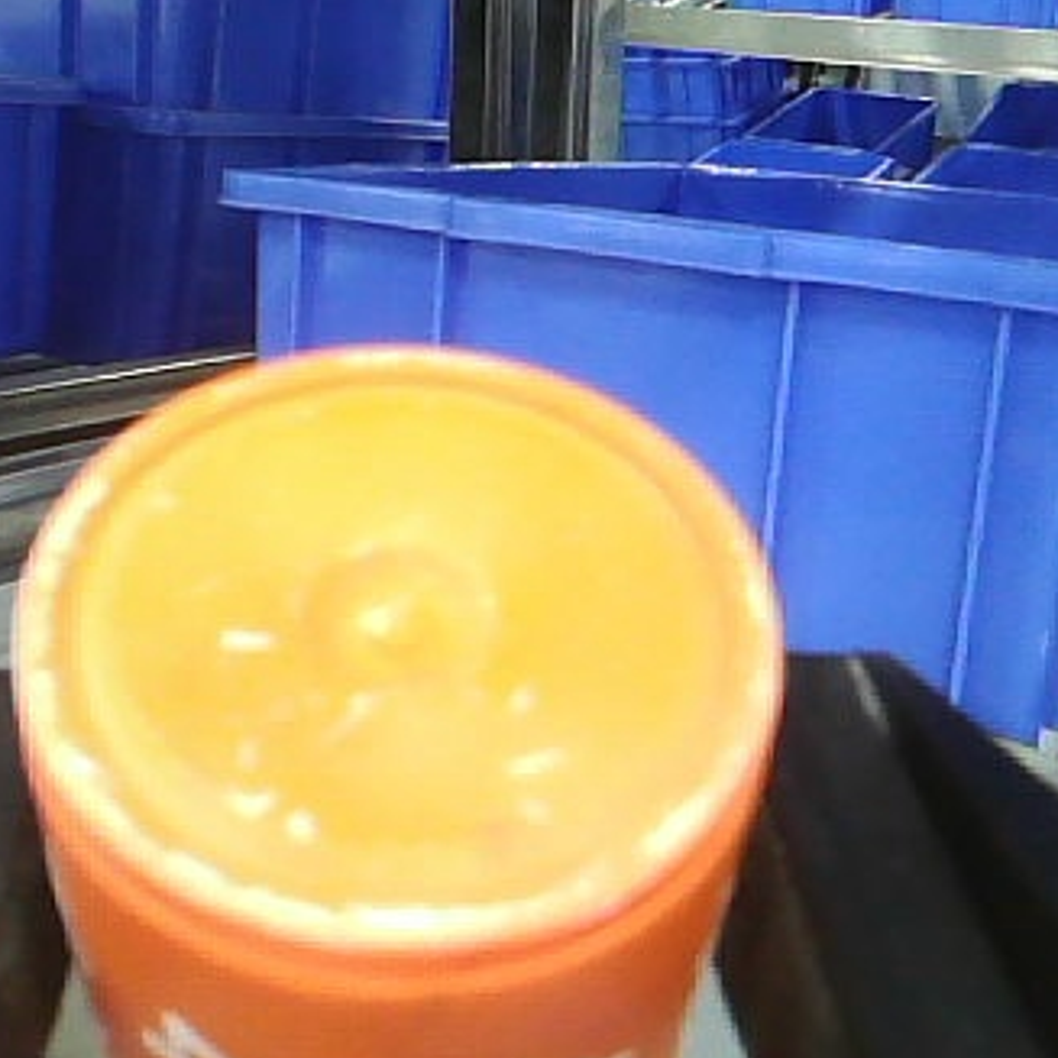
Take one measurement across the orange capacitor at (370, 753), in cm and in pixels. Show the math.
Real size ≈ 4.2 cm
Opposite edges: (21, 753), (771, 753)
Size in the image = 771 − 21 = 750 px
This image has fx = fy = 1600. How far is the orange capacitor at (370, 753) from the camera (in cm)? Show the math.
Depth = focal length × real size ÷ size in the image = 1600 × 4.2 ÷ 750 = 9.0 cm
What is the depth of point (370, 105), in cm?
113.3
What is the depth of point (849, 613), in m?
0.547
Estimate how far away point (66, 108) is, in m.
0.976
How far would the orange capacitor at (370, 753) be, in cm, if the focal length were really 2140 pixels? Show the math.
Depth = focal length × real size ÷ size in the image = 2140 × 4.2 ÷ 750 = 12.0 cm
